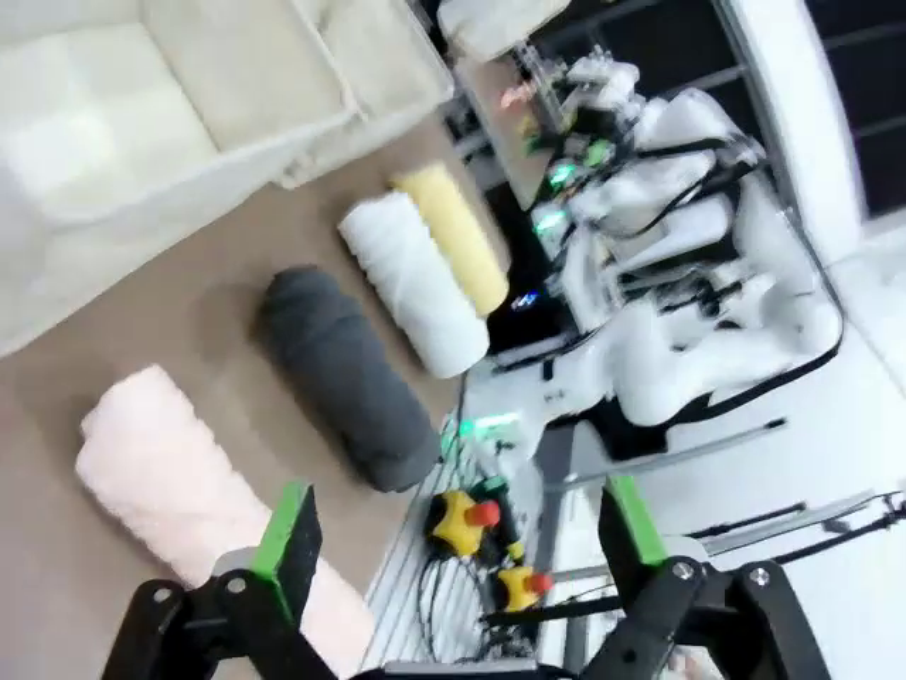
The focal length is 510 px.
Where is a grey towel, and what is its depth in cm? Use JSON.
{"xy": [322, 340], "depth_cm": 36.6}
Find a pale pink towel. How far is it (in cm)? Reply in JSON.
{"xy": [152, 463], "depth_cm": 21.2}
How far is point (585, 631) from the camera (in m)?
0.996
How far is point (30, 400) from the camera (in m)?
0.211
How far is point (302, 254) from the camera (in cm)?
46.1
